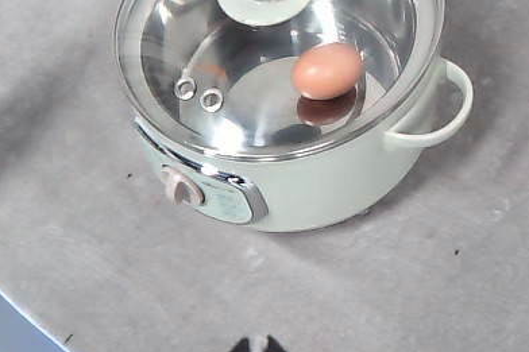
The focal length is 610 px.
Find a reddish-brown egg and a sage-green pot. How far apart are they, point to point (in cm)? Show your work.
Reddish-brown egg: pixel (328, 72), depth ≈ 44.9 cm
Sage-green pot: pixel (282, 182), depth ≈ 41.8 cm
Difference in the image plane ≈ 9.1 cm
Depth difference = 44.9 - 41.8 = 3.1 cm
Total distance = √(difference in the image plane² + depth difference²) = √(9.1² + 3.1²) = 9.6 cm
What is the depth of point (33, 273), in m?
0.544
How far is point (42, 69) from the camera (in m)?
0.638
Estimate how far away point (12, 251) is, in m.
0.555
